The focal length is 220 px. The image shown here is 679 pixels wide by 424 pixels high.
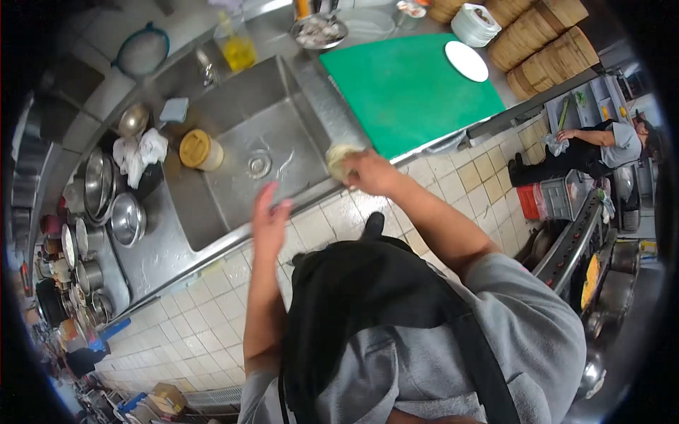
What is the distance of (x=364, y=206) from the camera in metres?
1.38

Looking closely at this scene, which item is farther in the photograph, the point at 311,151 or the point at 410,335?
the point at 311,151

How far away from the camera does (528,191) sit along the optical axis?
1.38 meters

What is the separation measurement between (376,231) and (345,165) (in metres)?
0.88

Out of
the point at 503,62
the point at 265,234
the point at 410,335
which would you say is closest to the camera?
the point at 410,335

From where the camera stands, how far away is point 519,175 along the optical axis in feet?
4.88

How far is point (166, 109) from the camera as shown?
48.3 cm

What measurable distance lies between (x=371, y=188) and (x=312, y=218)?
97.9cm

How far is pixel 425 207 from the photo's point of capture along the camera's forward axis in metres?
0.36

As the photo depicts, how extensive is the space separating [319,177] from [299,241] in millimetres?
613

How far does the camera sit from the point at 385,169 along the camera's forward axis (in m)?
0.41

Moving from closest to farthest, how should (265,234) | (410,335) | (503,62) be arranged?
1. (410,335)
2. (265,234)
3. (503,62)

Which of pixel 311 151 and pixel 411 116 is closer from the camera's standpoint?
pixel 411 116

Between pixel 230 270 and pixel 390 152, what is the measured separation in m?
1.29

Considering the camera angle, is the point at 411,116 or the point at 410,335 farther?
the point at 411,116

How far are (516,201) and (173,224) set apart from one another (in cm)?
228.6

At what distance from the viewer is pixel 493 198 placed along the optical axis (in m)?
1.47

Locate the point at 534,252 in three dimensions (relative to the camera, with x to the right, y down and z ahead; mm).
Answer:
(1742, 360, 1338)

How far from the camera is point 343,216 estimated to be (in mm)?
1366

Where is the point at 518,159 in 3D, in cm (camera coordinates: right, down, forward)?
(169.9, -51.1, 150.3)

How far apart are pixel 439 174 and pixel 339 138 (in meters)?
1.13

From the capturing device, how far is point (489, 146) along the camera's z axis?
148.5 centimetres

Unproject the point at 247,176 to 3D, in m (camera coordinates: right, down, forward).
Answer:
(-0.375, -0.150, 0.829)
